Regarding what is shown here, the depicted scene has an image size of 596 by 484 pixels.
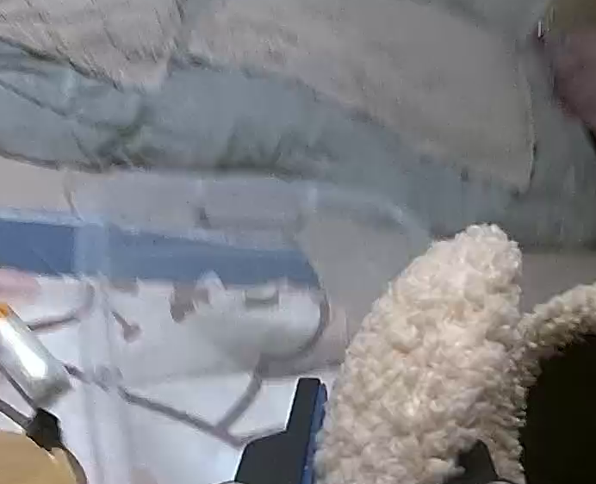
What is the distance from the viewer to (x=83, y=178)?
2.163 ft

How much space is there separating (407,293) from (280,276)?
0.514 m

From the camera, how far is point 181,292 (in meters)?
0.532

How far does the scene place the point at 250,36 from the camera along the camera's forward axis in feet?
2.516

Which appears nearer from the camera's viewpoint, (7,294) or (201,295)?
(7,294)

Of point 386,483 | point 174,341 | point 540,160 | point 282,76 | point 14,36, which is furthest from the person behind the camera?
point 540,160

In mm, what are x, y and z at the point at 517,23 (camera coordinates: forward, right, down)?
(1299, 595, -619)

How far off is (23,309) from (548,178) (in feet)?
2.989

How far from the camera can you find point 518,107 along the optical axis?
94.5 cm

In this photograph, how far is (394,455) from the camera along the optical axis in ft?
0.262

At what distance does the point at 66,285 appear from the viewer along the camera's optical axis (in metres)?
0.479

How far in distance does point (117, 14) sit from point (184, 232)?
0.326 m

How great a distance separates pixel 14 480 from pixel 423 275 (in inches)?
13.37

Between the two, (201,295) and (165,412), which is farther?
(201,295)

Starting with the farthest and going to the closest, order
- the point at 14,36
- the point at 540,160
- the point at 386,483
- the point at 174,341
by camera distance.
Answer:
the point at 540,160
the point at 14,36
the point at 174,341
the point at 386,483

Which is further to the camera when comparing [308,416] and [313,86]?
[313,86]

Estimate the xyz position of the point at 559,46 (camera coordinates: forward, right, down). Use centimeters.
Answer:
(120.4, 67.2, -52.4)

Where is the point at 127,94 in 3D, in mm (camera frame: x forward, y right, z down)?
(675, -234, -199)

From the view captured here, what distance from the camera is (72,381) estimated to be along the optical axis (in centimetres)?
42.0

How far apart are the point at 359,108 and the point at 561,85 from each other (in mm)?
695

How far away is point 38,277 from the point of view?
467 millimetres

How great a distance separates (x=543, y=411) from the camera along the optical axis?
134 mm

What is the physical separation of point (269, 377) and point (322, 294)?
11.4 centimetres
